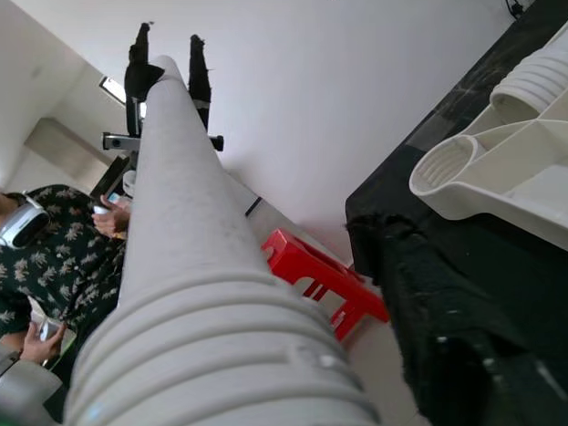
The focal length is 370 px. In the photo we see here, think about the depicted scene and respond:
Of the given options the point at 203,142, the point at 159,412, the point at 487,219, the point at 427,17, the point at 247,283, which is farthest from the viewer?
the point at 427,17

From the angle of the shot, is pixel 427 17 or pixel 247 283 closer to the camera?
pixel 247 283

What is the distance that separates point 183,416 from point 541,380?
6.2 centimetres

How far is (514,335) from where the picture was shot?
2.86 inches

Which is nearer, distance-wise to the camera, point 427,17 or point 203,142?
point 203,142

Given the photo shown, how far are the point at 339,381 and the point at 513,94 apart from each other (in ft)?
1.223

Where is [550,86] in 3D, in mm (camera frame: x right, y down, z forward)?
(231, -110, 318)

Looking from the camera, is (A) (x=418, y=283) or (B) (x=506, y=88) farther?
(B) (x=506, y=88)

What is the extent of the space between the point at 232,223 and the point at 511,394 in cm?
8.8

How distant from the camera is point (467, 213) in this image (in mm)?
326

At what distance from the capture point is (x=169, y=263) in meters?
0.102

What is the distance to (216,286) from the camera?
0.276ft

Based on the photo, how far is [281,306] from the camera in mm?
82

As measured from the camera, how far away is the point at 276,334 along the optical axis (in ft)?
0.253

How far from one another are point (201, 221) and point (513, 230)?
26.2cm

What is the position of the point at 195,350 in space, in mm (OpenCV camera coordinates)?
(-17, 26, 70)

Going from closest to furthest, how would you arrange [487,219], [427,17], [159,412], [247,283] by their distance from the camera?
[159,412] → [247,283] → [487,219] → [427,17]

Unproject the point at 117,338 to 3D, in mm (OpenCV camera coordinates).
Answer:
(-34, 26, 76)

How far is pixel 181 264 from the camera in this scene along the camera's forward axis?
102mm

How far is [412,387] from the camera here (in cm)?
7.5

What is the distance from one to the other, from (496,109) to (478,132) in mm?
37

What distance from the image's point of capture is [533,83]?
330 millimetres
